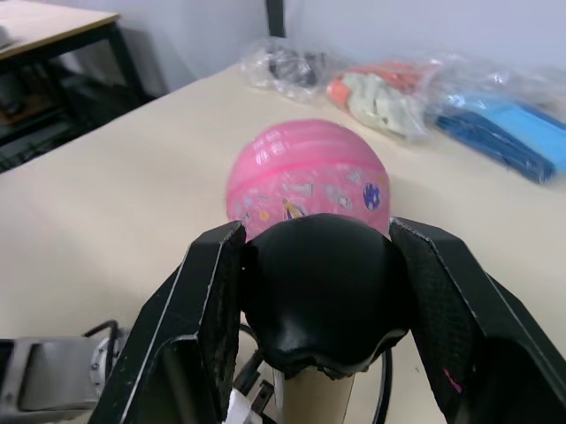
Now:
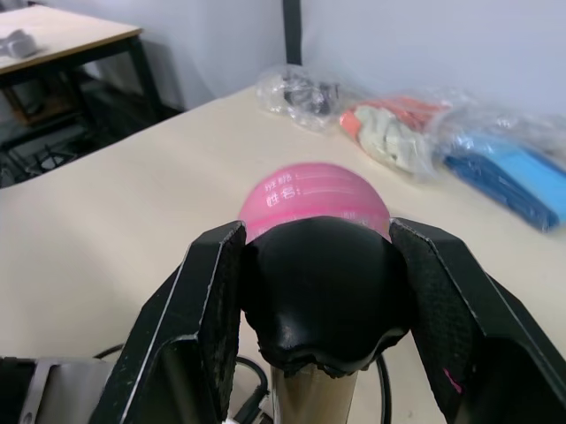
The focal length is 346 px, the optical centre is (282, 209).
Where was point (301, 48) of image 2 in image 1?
[284, 21]
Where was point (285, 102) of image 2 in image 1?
[270, 75]
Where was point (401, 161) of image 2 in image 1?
[392, 123]
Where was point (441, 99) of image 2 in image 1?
[430, 59]
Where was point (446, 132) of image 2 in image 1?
[437, 91]
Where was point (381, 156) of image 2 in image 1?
[372, 121]
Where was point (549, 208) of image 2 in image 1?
[546, 159]
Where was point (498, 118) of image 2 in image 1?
[489, 75]
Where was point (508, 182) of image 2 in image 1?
[502, 137]
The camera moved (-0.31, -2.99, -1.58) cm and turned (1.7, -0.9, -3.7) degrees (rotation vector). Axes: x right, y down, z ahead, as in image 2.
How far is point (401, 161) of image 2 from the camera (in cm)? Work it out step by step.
Match in image 1: (392, 123)
Lens distortion: small
With the camera's turn undone = (392, 123) rotated by (-1.7, 0.9, 3.7) degrees = (402, 141)
Shift in y = 141 - 161 = -20 px
Pixels from centre = 141 - 209 = -68 px
Depth = (focal length * move down - pixels from centre * move ahead) / shift = (346 * (-2.99) - (-68) * (-1.58)) / (-20) = (-1034.54 - 107.44) / (-20) = -1141.98 / (-20) = 57.1 cm
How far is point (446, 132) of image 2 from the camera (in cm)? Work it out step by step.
Match in image 1: (437, 91)
Lens distortion: small
With the camera's turn undone = (437, 91) rotated by (-1.7, 0.9, 3.7) degrees = (449, 112)
Shift in y = 112 - 132 = -20 px
Pixels from centre = 112 - 209 = -97 px
Depth = (focal length * move down - pixels from centre * move ahead) / shift = (346 * (-2.99) - (-97) * (-1.58)) / (-20) = (-1034.54 - 153.26) / (-20) = -1187.8 / (-20) = 59.4 cm
